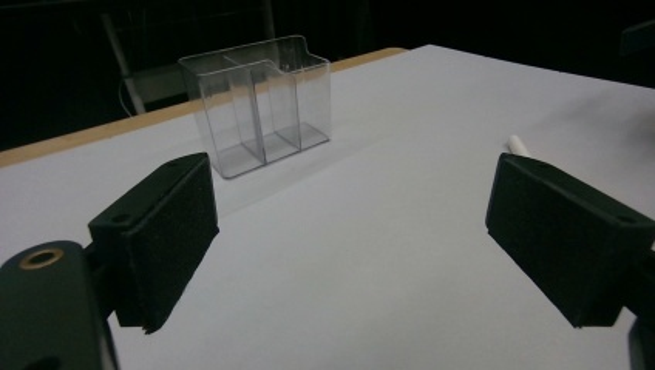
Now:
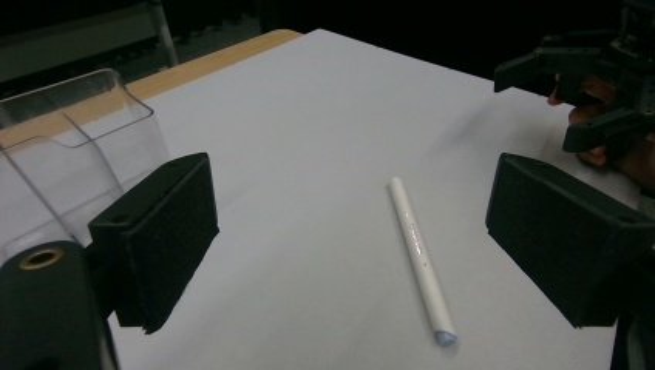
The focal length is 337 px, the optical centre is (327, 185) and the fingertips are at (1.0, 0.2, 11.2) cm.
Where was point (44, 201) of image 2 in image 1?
[256, 124]
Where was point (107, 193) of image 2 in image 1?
[291, 128]
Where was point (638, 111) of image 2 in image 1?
out of view
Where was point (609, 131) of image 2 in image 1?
out of view
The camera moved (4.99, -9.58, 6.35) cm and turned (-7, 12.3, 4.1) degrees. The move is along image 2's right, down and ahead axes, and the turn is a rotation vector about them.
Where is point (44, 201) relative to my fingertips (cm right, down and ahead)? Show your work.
Match in image 1: (256, 124)
Lens distortion: small
Corrected for the turn = (256, 124) rotated by (7, -12.3, -4.1) degrees = (166, 82)
Shift in x = 166 - 44 = 122 px
Pixels from centre = 166 - 327 = -161 px
Depth = (focal length · move right - pixels from centre · move ahead) / shift = (337 · 4.99 - (-161) · 6.35) / 122 = (1681.63 - (-1022.35)) / 122 = 2703.98 / 122 = 22.2 cm
Right of the camera ≈ -19.0 cm
Down from the camera ≈ 1.1 cm
Offset = (right, down, depth) - fingertips = (-19.0, 1.1, 22.2) - (1.0, 0.2, 11.2) = (-20.0, 0.9, 11.0) cm
Between the fingers? no
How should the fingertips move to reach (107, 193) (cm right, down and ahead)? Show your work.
Match in image 1: (291, 128)
Lens distortion: small
Corrected for the turn = (291, 128) rotated by (7, -12.3, -4.1) degrees = (207, 86)
Shift in y = 86 - 193 = -107 px
Pixels from centre = 86 - 185 = -99 px
Depth = (focal length · move down - pixels from centre · move ahead) / shift = (337 · (-9.58) - (-99) · 6.35) / (-107) = (-3228.46 - (-628.65)) / (-107) = -2599.81 / (-107) = 24.3 cm
Right of the camera ≈ -16.1 cm
Down from the camera ≈ 0.6 cm
Offset = (right, down, depth) - fingertips = (-16.1, 0.6, 24.3) - (1.0, 0.2, 11.2) = (-17.1, 0.4, 13.1) cm
Between the fingers? no
